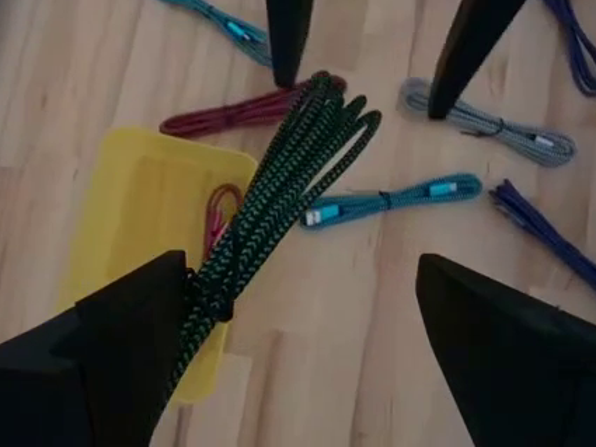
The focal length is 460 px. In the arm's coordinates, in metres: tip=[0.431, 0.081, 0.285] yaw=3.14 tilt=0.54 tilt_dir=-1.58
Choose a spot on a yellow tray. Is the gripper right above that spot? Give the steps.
Yellow tray: pixel (159, 173)
Where the gripper would land: (282, 285)
Error right in the picture: about -0.108 m
Error up in the picture: about 0.099 m
Picture right, in the arm's axes = (cos(yaw), sin(yaw)) = (cos(3.14), sin(3.14)) = (-1.000, 0.002)
Picture up, in the arm's axes = (-sin(yaw), cos(yaw)) = (-0.002, -1.000)
Move = error right * picture right + error up * picture up = -0.108 * (-1.000, 0.002) + 0.099 * (-0.002, -1.000) = (0.108, -0.099) m
Target = tip + move = (0.431, 0.081) + (0.108, -0.099) = (0.539, -0.018) m
Length of the move = sqrt(0.108^2 + (-0.099)^2) = 0.147 m
Lined up (within 0.02 m)? 0.147 >= 0.02, so no
